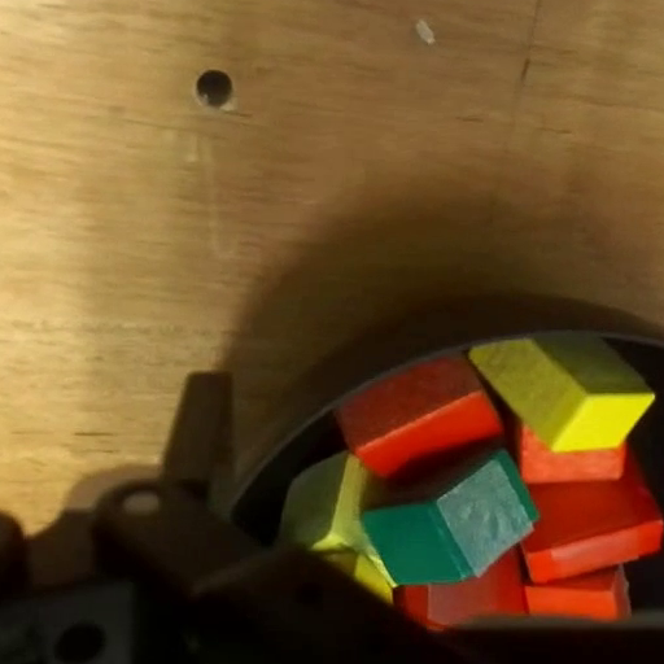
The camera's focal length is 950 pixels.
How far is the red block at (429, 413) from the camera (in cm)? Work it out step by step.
Real span ≈ 3.8 cm
Endpoints: (348, 445), (483, 392)
Span in pixels = sqrt((483 - 348)^2 + (445 - 392)^2) = 145 px
Depth = focal length * real span / span in pixels = 950 * 3.8 / 145 = 24.9 cm
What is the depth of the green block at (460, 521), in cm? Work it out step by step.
Real span ≈ 4.4 cm
Endpoints: (373, 548), (531, 500)
Span in pixels = sqrt((531 - 373)^2 + (548 - 500)^2) = 165 px
Depth = focal length * real span / span in pixels = 950 * 4.4 / 165 = 25.3 cm
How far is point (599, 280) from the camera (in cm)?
28.1
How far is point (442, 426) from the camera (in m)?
0.251
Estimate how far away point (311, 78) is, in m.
0.246
